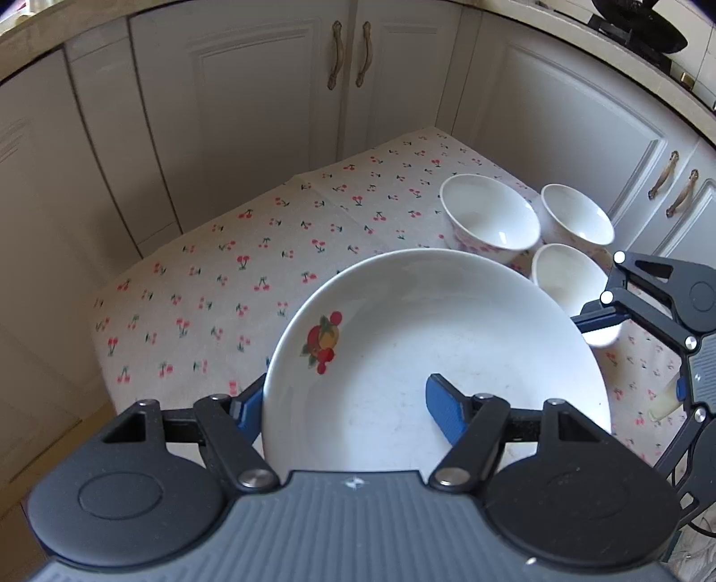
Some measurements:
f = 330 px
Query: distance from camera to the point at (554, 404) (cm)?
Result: Roughly 9.0 centimeters.
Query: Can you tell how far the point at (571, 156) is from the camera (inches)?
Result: Roughly 24.9 inches.
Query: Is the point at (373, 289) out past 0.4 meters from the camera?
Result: No.
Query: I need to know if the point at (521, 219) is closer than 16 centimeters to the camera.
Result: No.
